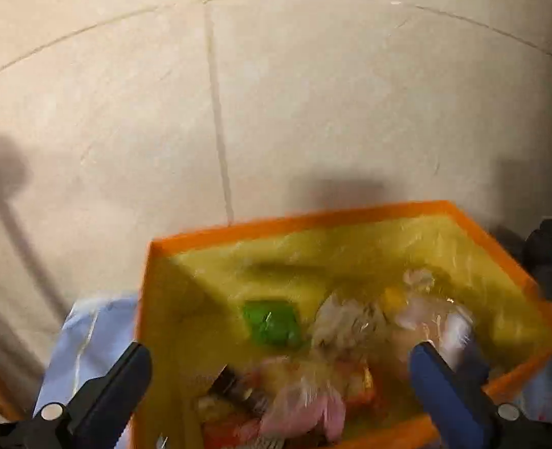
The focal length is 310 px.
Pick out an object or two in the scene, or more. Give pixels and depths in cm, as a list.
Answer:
- snack packets (305, 402): 20.3 cm
- orange box (407, 211): 33.1 cm

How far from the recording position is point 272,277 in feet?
1.087

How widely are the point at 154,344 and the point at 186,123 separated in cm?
19.5

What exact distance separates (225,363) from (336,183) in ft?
0.704

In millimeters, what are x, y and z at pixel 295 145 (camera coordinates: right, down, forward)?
(18, -75, 293)

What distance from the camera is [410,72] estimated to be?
0.255 metres

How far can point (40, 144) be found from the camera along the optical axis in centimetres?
26.0

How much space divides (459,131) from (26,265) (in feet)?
1.891

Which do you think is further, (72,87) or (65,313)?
(65,313)

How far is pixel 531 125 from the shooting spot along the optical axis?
278 mm

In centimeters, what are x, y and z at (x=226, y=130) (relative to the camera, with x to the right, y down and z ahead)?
(-4.6, -8.8, 28.0)

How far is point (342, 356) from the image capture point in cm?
27.6

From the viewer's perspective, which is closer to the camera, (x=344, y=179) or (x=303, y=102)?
(x=303, y=102)

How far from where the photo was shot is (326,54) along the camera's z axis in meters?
0.246

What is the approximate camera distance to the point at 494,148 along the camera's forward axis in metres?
0.298

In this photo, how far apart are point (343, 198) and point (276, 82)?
0.457ft

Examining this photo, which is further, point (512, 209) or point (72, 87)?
point (512, 209)

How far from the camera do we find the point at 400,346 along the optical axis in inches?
10.59
